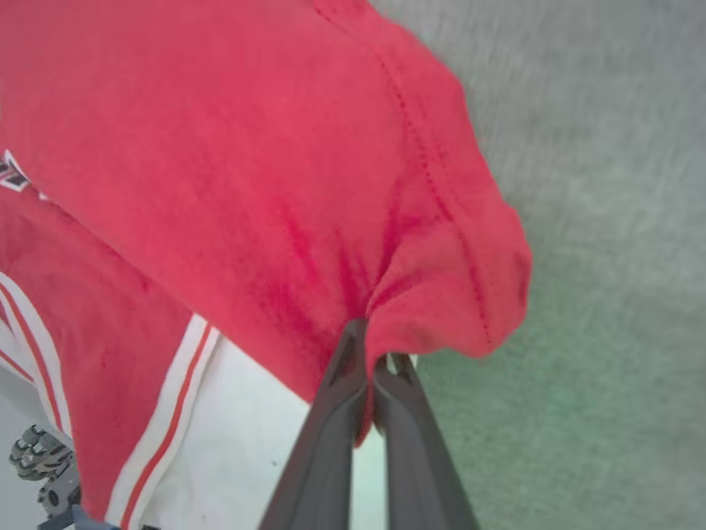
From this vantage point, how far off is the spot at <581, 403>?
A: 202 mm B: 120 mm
B
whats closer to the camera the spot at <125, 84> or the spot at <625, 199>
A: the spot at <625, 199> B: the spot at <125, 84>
A
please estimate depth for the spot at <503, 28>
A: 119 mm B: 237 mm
A
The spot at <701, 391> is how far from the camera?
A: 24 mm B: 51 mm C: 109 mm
C
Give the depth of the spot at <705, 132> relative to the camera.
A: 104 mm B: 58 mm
A
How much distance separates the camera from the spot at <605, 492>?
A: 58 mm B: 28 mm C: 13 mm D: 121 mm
D
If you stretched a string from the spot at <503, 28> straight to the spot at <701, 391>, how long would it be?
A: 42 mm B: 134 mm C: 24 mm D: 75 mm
B
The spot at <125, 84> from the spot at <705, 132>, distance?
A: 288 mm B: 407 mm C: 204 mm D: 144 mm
C
